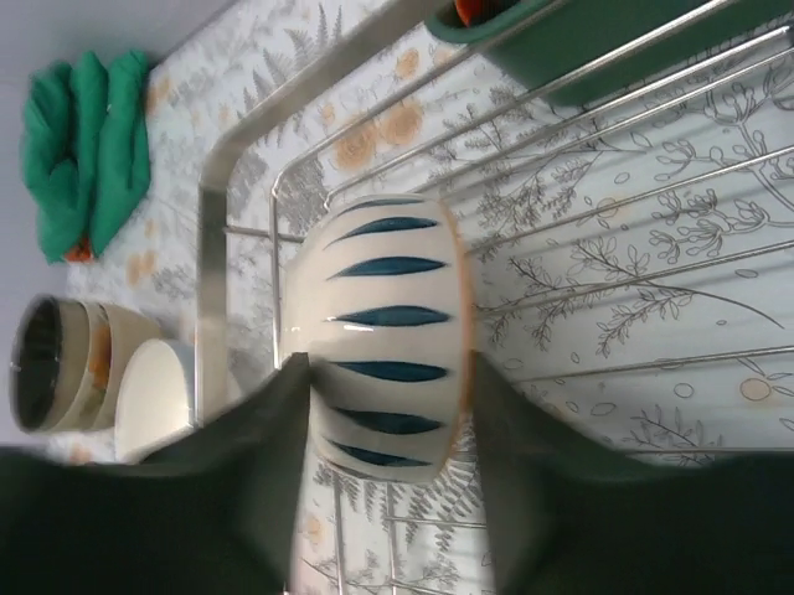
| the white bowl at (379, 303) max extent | 3 inches |
